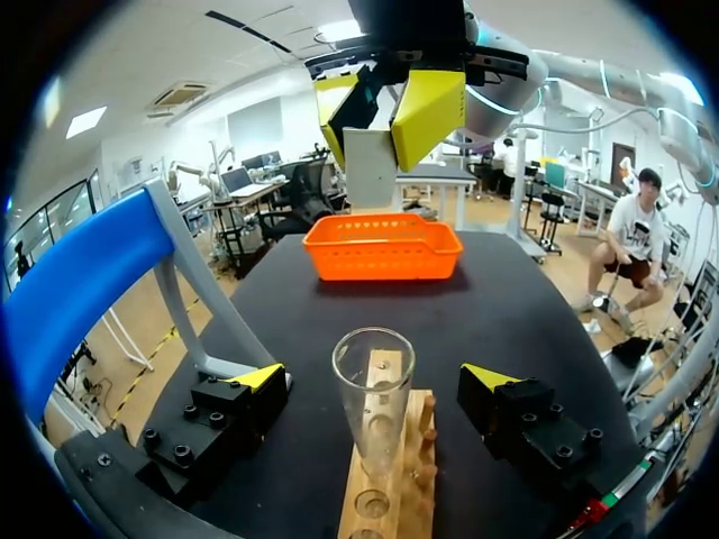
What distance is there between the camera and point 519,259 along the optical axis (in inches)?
19.62

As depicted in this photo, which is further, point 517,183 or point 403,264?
point 517,183

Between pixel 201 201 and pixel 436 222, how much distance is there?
312.0cm

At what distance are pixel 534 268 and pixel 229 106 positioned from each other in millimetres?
5988

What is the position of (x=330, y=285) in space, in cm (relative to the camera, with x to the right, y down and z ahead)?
(-7.8, 0.9, 45.7)

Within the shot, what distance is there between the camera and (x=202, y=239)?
3.211 m

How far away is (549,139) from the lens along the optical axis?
3.691m

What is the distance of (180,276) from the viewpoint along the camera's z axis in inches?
87.74

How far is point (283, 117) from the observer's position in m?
4.265

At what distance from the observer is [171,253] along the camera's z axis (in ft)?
0.503

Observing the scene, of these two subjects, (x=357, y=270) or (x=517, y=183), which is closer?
(x=357, y=270)

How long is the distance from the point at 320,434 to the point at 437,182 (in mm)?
1658

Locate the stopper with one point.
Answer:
(371, 166)

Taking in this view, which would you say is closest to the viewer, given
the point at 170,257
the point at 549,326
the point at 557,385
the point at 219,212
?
the point at 170,257

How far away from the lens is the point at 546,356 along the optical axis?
26.6 cm

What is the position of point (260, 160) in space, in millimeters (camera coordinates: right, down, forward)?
(-2648, -2890, 4717)

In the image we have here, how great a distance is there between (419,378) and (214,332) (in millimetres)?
352

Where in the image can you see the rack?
(384, 481)

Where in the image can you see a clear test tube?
[373,408]

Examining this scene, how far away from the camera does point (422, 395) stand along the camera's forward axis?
236mm
